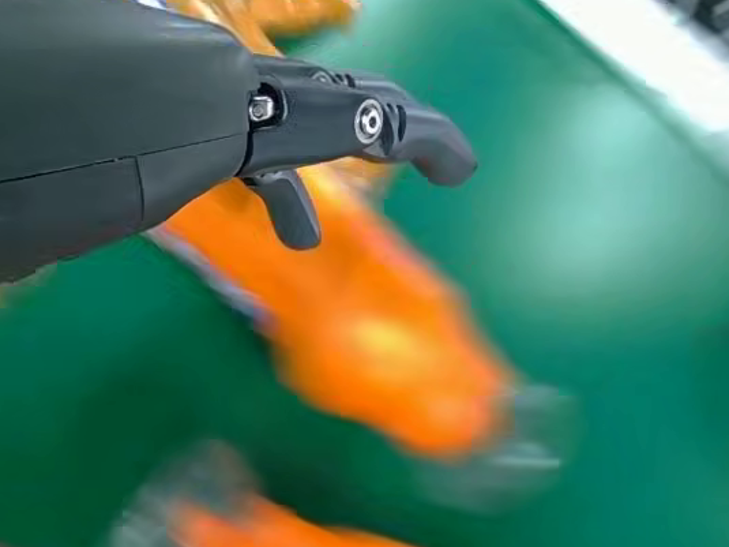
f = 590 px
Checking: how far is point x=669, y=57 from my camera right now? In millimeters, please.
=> around 597 millimeters
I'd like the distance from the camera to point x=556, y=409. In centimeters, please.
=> around 31.6 centimeters
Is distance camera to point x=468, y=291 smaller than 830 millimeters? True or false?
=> true
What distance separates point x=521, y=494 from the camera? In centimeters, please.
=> around 27.7 centimeters
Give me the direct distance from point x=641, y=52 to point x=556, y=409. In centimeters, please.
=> around 42.6 centimeters
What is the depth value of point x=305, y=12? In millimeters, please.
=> around 402 millimeters
